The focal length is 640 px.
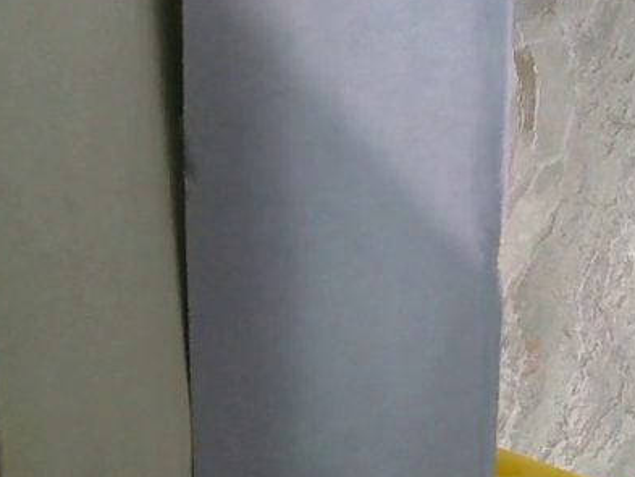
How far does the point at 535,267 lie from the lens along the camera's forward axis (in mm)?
192

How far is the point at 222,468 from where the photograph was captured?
5.8 cm

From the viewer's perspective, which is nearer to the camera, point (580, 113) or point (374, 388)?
point (374, 388)

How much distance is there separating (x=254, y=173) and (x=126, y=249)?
0.51 inches

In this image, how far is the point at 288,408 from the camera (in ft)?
0.188

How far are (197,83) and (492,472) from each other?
4.4cm

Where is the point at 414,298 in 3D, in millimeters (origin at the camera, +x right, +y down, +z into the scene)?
(9, 5, 56)

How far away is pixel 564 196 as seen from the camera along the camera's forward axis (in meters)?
0.189

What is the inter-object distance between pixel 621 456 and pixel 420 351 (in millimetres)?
174

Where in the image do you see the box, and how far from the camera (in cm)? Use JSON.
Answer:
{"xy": [343, 253], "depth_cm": 5.6}

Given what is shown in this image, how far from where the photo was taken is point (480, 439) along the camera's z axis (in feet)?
0.189

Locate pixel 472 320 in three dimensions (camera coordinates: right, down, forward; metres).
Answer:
(0.014, 0.007, 0.057)

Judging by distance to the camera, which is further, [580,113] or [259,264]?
[580,113]

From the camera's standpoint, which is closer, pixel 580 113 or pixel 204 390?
pixel 204 390

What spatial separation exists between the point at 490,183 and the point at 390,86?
0.040 ft

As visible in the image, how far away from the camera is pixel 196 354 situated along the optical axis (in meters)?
0.057

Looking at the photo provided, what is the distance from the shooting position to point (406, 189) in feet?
0.180

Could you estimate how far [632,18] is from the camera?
0.604 ft
